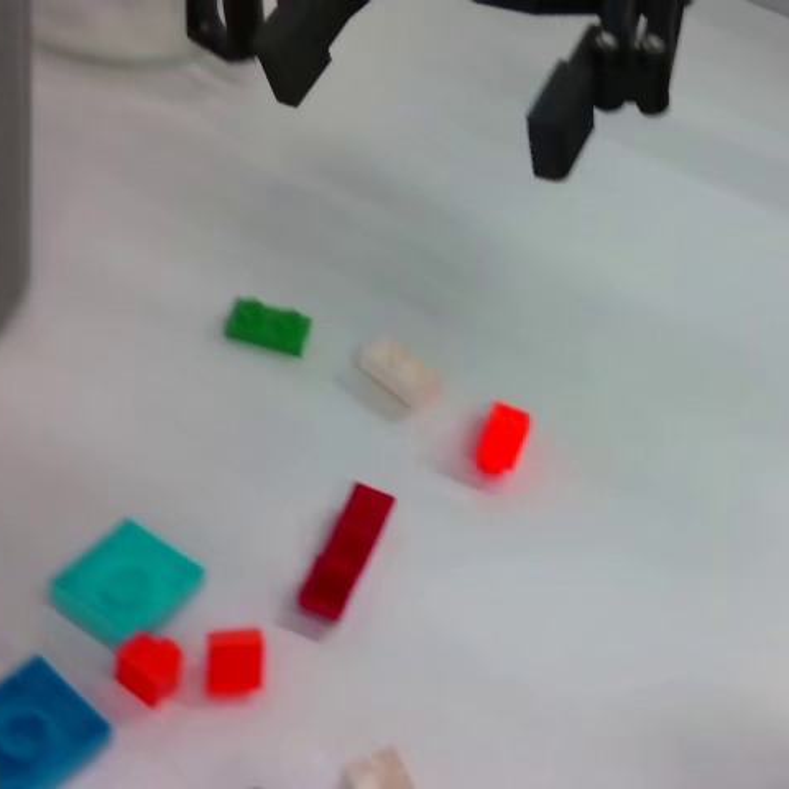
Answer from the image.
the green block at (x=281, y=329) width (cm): 1.6
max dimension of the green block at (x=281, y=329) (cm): 3.0
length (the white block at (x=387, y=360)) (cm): 3.4
